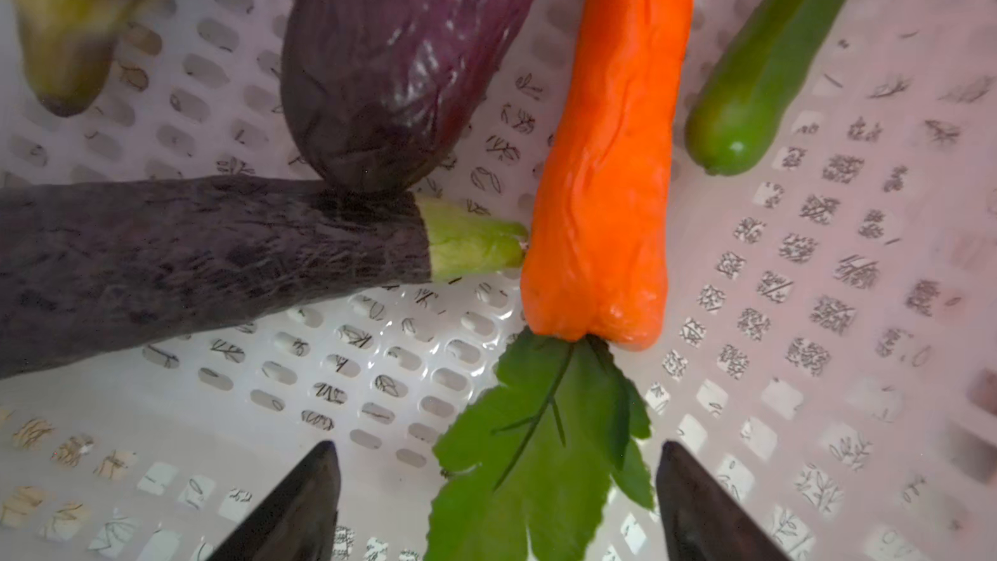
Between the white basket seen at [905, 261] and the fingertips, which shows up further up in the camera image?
The white basket seen at [905, 261] is further up in the camera image.
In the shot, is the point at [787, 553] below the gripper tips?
Yes.
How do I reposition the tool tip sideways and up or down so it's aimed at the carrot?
It needs 22 mm to the right and 38 mm up.
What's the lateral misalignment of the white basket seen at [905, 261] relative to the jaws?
I'd say 82 mm to the right.
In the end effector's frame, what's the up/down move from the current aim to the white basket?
Looks like 43 mm up.
